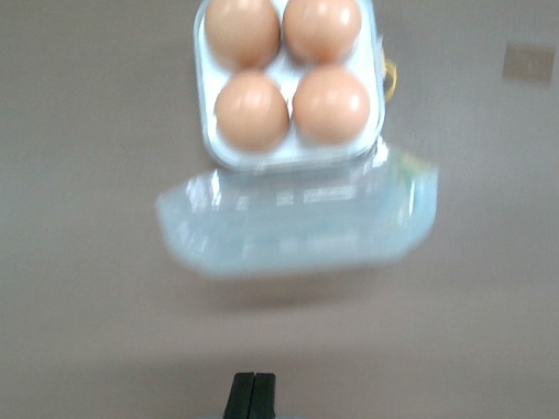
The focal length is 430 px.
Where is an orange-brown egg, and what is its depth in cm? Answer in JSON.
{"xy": [330, 99], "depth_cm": 20.6}
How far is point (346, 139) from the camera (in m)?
0.212
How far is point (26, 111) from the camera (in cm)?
27.4
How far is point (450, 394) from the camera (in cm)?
24.6
